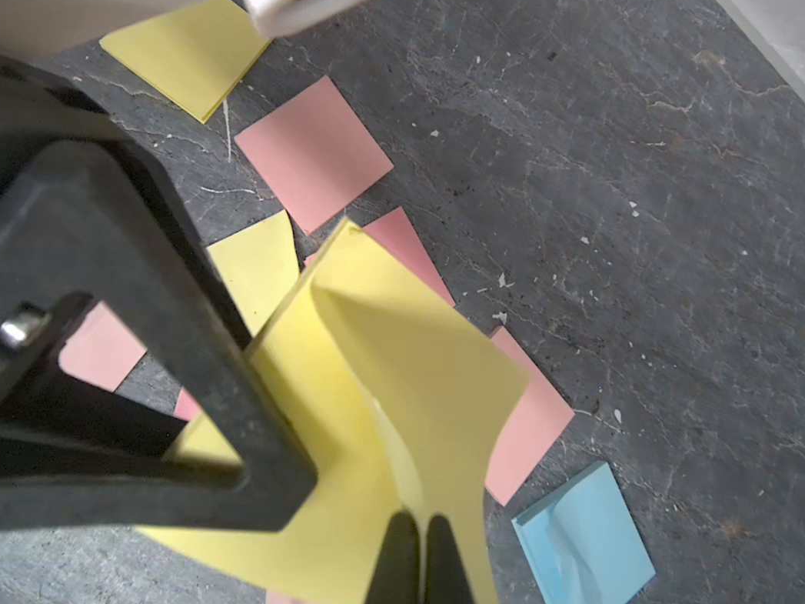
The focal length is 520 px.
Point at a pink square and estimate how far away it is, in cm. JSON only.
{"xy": [309, 147], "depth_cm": 34.5}
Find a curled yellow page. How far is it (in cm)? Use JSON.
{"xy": [344, 323], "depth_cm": 11.4}
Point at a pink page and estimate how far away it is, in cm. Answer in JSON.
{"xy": [540, 419], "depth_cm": 35.3}
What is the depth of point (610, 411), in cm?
38.0
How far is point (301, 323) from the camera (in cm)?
11.3
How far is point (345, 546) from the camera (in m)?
0.123
